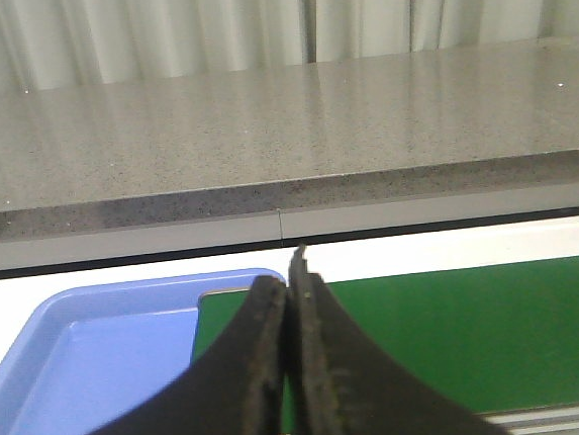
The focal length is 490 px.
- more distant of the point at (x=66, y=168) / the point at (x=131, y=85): the point at (x=131, y=85)
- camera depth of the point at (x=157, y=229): 24.3 inches
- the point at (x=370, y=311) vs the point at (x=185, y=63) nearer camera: the point at (x=370, y=311)
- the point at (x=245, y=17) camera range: 43.9 inches
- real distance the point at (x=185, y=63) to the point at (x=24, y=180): 23.6 inches
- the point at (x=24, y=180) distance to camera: 25.9 inches
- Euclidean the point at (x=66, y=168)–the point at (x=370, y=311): 19.1 inches
